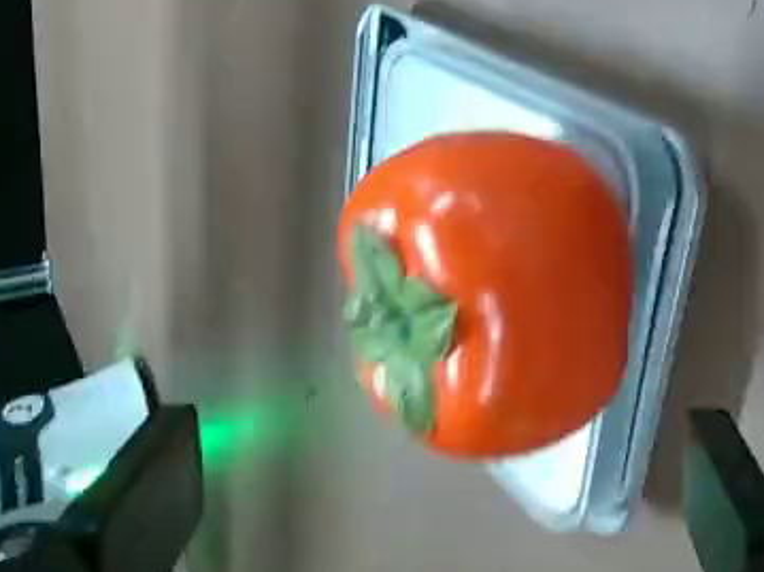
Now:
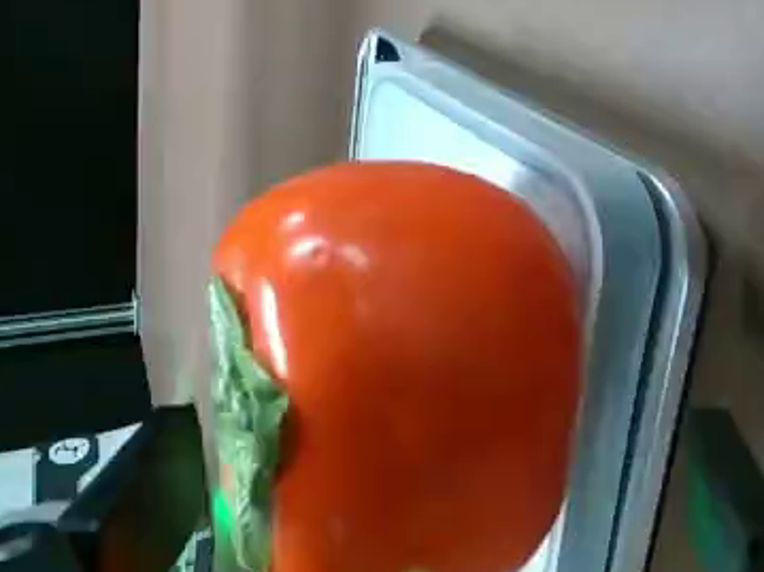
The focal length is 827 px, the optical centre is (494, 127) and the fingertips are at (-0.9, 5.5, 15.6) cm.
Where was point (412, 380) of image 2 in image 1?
[529, 286]
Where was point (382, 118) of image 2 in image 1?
[406, 87]
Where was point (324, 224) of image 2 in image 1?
[452, 181]
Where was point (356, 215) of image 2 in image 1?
[472, 173]
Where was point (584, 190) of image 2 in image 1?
[623, 145]
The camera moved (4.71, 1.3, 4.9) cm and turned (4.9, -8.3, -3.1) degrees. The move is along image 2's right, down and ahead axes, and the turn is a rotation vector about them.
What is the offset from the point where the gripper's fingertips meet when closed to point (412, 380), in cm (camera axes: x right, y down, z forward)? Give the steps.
Match in image 1: (529, 286)
Lens distortion: small
Without the rotation = (529, 286) rotated by (-4.9, 8.3, 3.1) degrees = (642, 369)
Disparity in x = 642 − 412 = 230 px
Pixels from centre = 642 − 494 = 148 px
Depth = (focal length × move right − pixels from centre × move ahead) / disparity = (827 × 4.71 − 148 × 4.9) / 230 = (3895.17 − 725.2) / 230 = 3169.97 / 230 = 13.8 cm
Right of the camera = (x − centre x) × depth / focal length = (412 − 494) × 13.8 / 827 = -1.4 cm
Down from the camera = (y − centre y) × depth / focal length = (380 − 127) × 13.8 / 827 = 4.2 cm
Offset = (right, down, depth) − fingertips = (-1.4, 4.2, 13.8) − (-0.9, 5.5, 15.6) = (-0.5, -1.3, -1.8) cm
If I closed now, would that point be between the fingertips? maybe
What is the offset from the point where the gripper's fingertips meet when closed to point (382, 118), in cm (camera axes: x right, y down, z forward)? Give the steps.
Match in image 1: (406, 87)
Lens distortion: small
Without the rotation = (406, 87) rotated by (-4.9, 8.3, 3.1) degrees = (527, 156)
Disparity in x = 527 − 382 = 145 px
Pixels from centre = 527 − 494 = 33 px
Depth = (focal length × move right − pixels from centre × move ahead) / disparity = (827 × 4.71 − 33 × 4.9) / 145 = (3895.17 − 161.7) / 145 = 3733.47 / 145 = 25.7 cm
Right of the camera = (x − centre x) × depth / focal length = (382 − 494) × 25.7 / 827 = -3.5 cm
Down from the camera = (y − centre y) × depth / focal length = (118 − 127) × 25.7 / 827 = -0.3 cm
Offset = (right, down, depth) − fingertips = (-3.5, -0.3, 25.7) − (-0.9, 5.5, 15.6) = (-2.6, -5.8, 10.1) cm
If I closed now, would that point be between the fingertips? no
